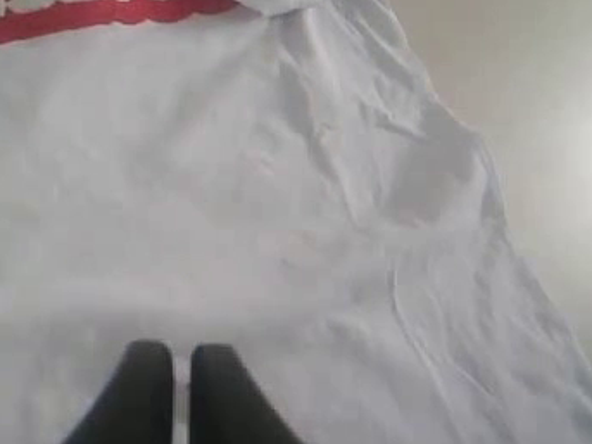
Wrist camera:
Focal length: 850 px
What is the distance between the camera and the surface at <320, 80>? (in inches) It's 19.8 in away.
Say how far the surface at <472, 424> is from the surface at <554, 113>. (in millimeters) Close to 256 mm.
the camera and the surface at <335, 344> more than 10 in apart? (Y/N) Y.
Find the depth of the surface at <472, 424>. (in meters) Somewhere near 0.474 m.
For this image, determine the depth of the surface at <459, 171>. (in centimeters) 54.1 cm from the camera.
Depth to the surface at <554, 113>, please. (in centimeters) 62.7 cm, roughly.
